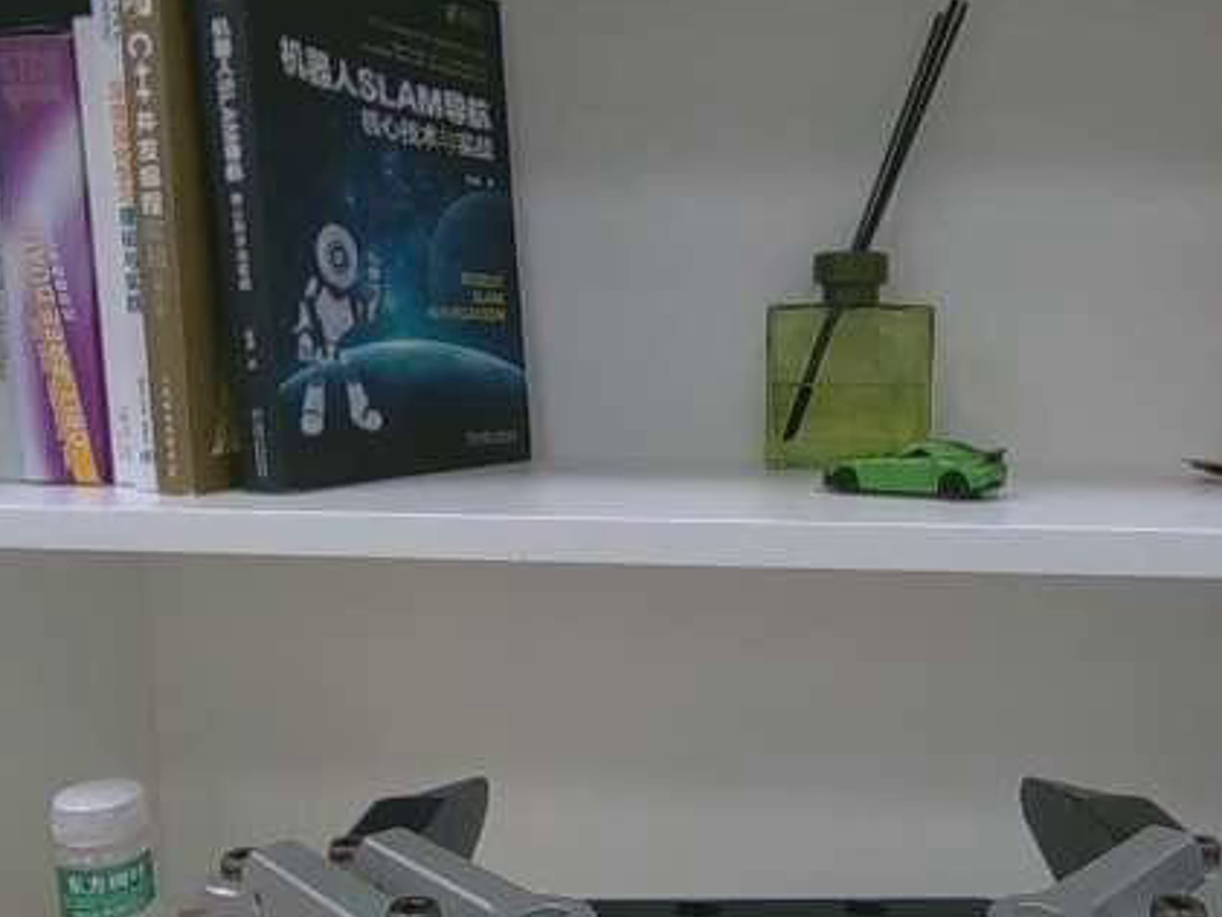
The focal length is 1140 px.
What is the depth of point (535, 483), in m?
0.55
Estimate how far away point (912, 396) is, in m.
0.61
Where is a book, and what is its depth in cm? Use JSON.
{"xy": [355, 79], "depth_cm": 54.1}
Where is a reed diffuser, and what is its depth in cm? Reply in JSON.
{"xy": [851, 355], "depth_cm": 61.1}
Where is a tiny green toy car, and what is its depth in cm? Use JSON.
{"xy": [936, 465], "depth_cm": 48.7}
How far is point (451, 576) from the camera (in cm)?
69.4
